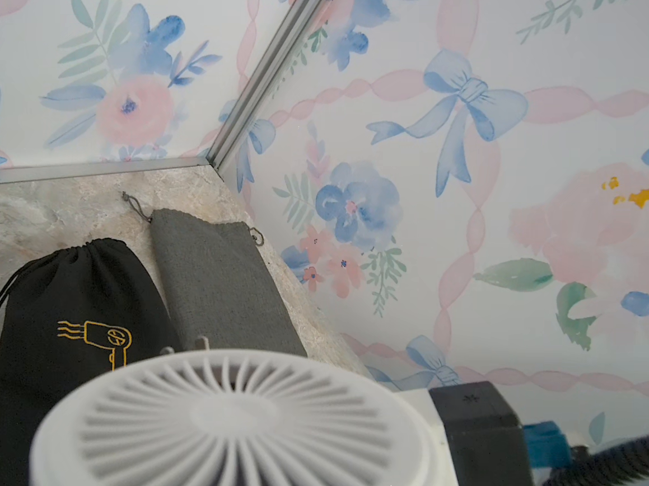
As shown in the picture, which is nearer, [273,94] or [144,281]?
[144,281]

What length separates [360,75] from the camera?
64.7cm

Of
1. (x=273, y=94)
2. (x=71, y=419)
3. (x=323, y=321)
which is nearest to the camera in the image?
(x=71, y=419)

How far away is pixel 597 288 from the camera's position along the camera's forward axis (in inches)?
22.65

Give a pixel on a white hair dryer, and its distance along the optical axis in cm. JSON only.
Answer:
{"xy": [237, 456], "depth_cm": 6.3}

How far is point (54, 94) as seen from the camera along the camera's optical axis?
0.409 meters

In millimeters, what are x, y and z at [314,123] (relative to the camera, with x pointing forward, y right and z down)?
(695, -25, -198)

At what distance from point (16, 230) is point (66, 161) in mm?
160

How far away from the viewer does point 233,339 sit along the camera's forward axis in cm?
47.7

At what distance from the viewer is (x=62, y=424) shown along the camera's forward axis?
2.30 inches

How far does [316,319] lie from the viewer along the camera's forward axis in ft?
2.157

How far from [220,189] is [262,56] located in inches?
9.22

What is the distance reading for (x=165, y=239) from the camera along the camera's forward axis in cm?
48.8

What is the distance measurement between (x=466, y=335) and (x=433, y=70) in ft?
1.247

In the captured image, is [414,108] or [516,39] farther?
[414,108]

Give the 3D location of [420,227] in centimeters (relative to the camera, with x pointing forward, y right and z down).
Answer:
(65.6, 14.1, -2.1)

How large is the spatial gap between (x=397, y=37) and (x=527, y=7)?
15.4 centimetres

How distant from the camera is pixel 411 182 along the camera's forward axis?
64.7cm
